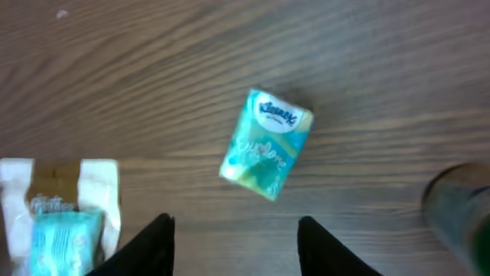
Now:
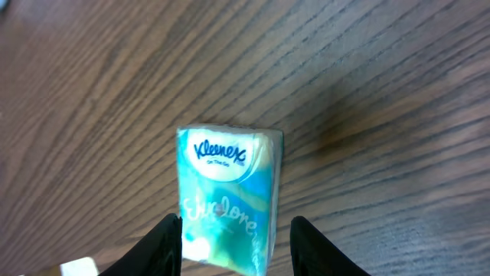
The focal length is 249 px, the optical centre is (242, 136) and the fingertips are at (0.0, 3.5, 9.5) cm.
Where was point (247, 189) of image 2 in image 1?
[287, 141]
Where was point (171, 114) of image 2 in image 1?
[236, 75]
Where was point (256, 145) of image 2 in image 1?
[304, 116]
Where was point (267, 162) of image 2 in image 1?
[306, 129]
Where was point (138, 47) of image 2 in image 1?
[228, 16]
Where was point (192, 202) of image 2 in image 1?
[244, 139]
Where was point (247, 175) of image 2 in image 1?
[291, 133]
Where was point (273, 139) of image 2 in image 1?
[313, 117]
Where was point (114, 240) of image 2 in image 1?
[145, 153]
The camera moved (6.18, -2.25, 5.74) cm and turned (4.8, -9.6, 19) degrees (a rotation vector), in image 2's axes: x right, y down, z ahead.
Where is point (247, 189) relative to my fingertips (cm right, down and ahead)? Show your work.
In image 1: (287, 141)
Lens distortion: small
Without the rotation = (287, 141) rotated by (-4.8, 9.6, -19) degrees = (334, 140)
Shift in x = 334 - 247 = 87 px
Pixels from centre = 334 - 242 = 92 px
Depth = (focal length × move right - pixels from centre × move ahead) / shift = (249 × 6.18 - 92 × 5.74) / 87 = (1538.82 - 528.08) / 87 = 1010.74 / 87 = 11.6 cm
Right of the camera = (x - centre x) × depth / focal length = (247 - 242) × 11.6 / 249 = 0.2 cm
Down from the camera = (y - centre y) × depth / focal length = (189 - 136) × 11.6 / 249 = 2.5 cm
Offset = (right, down, depth) - fingertips = (0.2, 2.5, 11.6) - (0.0, 3.5, 9.5) = (0.2, -1.0, 2.1) cm
Between the fingers? no
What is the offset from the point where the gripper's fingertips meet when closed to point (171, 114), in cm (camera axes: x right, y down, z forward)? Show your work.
In image 1: (236, 75)
Lens distortion: small
Without the rotation = (236, 75) rotated by (-4.8, 9.6, -19) degrees = (261, 95)
Shift in x = 261 - 171 = 90 px
Pixels from centre = 261 - 242 = 19 px
Depth = (focal length × move right - pixels from centre × move ahead) / shift = (249 × 6.18 - 19 × 5.74) / 90 = (1538.82 - 109.06) / 90 = 1429.76 / 90 = 15.9 cm
Right of the camera = (x - centre x) × depth / focal length = (171 - 242) × 15.9 / 249 = -4.5 cm
Down from the camera = (y - centre y) × depth / focal length = (114 - 136) × 15.9 / 249 = -1.4 cm
Offset = (right, down, depth) - fingertips = (-4.5, -1.4, 15.9) - (0.0, 3.5, 9.5) = (-4.5, -4.9, 6.4) cm
Between the fingers? no
